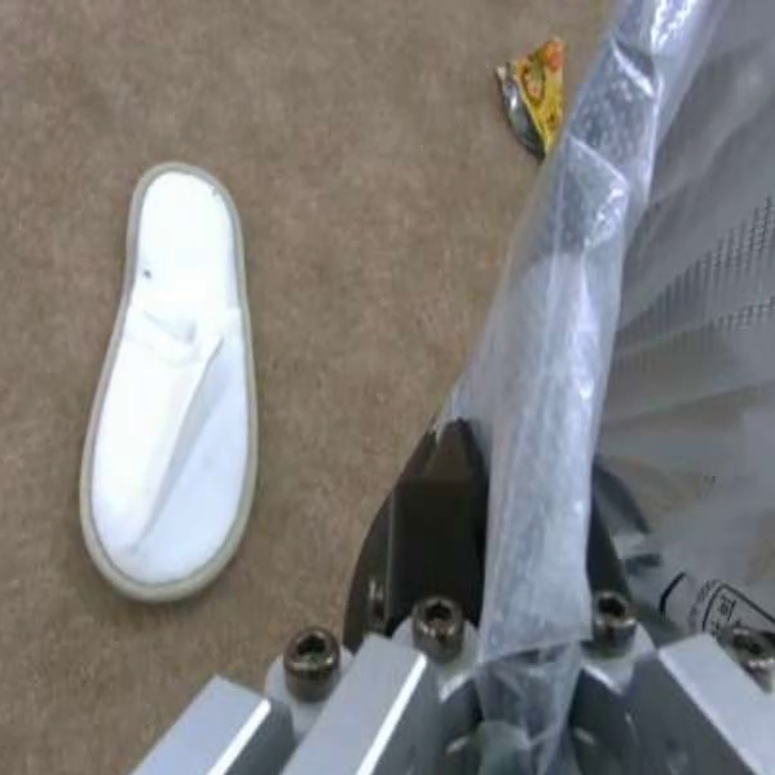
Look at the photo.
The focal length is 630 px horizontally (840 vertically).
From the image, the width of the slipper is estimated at 0.102 m.
